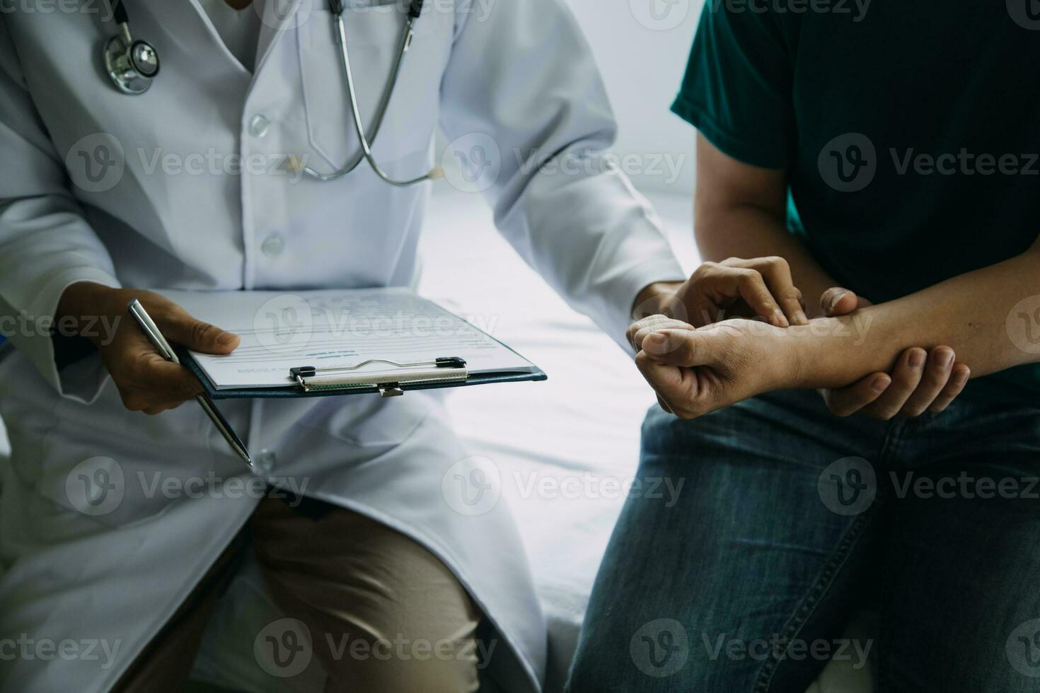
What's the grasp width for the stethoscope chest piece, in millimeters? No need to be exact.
46 millimetres
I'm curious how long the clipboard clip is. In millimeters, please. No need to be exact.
111 millimetres
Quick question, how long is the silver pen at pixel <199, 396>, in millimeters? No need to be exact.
134 millimetres
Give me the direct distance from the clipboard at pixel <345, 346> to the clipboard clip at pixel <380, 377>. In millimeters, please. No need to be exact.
74 millimetres
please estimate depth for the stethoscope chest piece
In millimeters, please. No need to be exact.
940 millimetres
